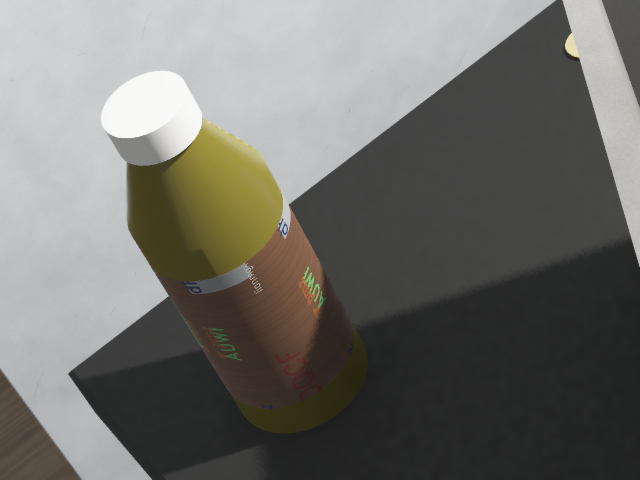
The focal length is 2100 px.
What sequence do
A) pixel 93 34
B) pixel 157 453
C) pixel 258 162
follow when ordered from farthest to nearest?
pixel 93 34, pixel 157 453, pixel 258 162

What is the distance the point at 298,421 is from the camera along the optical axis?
0.751m

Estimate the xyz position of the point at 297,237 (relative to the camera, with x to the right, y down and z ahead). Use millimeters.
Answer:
(-8, -1, 715)

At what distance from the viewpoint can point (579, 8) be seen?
591 mm

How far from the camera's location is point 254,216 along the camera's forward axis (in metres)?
0.690

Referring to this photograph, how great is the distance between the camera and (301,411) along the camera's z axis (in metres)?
0.747

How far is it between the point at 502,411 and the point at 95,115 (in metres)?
0.491

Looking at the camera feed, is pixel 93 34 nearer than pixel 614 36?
No

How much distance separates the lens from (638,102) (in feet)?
2.253

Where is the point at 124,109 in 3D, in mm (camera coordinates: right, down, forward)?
(-63, -42, 677)

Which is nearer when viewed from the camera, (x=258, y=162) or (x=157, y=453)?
(x=258, y=162)

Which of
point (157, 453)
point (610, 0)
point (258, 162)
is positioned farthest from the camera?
point (157, 453)

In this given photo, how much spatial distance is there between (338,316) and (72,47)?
43.5 centimetres

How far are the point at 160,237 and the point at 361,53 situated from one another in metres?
0.571

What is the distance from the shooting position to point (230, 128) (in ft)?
3.995

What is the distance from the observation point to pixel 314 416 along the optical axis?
750mm

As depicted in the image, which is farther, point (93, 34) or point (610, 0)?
point (93, 34)

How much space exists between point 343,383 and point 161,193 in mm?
113

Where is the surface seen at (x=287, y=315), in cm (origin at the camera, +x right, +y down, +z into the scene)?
(-1.1, 2.6, 71.7)

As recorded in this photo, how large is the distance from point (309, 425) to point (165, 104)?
14.4cm

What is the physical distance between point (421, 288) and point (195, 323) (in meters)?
0.101

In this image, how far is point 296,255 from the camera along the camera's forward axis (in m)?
0.714

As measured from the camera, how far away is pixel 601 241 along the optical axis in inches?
30.10
